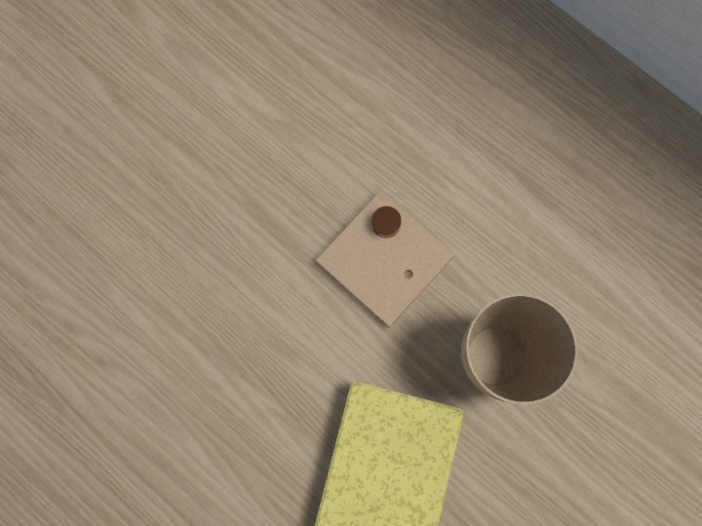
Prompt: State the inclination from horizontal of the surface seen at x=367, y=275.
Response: 0 degrees.

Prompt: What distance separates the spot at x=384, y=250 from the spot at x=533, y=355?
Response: 5in.

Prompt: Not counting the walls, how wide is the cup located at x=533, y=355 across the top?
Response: 2in.

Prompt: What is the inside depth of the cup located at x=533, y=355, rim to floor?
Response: 3in.

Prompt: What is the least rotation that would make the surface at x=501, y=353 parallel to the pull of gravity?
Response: 90 degrees.

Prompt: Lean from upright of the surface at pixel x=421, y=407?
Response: 89 degrees.

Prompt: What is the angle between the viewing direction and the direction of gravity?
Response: 10 degrees.

